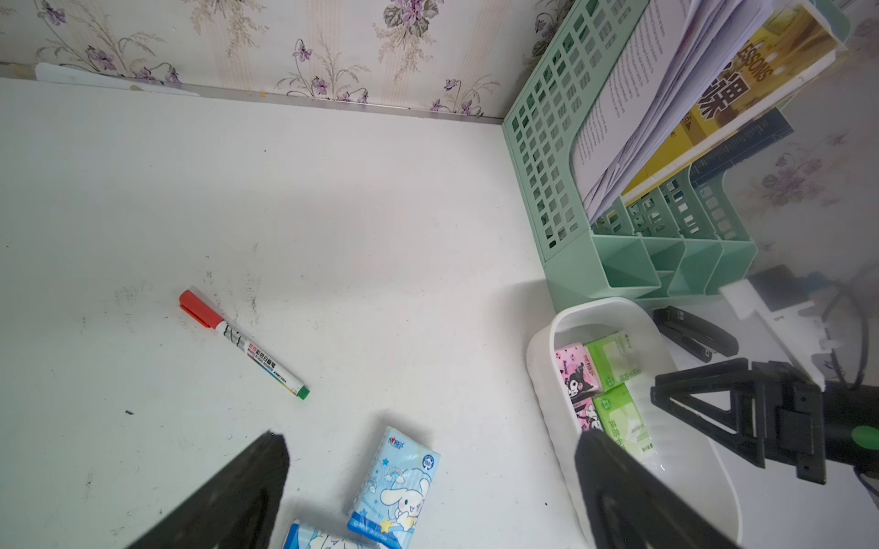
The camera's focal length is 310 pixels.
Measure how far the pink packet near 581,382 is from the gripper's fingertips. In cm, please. approx. 30.6 centimetres
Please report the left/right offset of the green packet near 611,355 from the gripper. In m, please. 0.212 metres right
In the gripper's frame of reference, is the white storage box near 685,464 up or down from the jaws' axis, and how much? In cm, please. 25.0 centimetres down
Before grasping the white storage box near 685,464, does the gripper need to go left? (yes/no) no
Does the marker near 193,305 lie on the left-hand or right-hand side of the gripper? left
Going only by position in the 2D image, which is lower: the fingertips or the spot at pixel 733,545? the spot at pixel 733,545
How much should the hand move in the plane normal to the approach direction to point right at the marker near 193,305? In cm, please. 21.8 centimetres left, 6.5 centimetres down
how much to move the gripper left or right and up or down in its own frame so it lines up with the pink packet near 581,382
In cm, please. 16.5 centimetres right, 17.2 centimetres down
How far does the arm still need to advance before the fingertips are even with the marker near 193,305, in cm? approx. 17.4 centimetres
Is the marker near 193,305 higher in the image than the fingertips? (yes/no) yes
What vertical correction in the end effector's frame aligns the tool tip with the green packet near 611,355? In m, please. 0.162 metres down
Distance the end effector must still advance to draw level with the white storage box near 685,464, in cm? approx. 15.4 centimetres
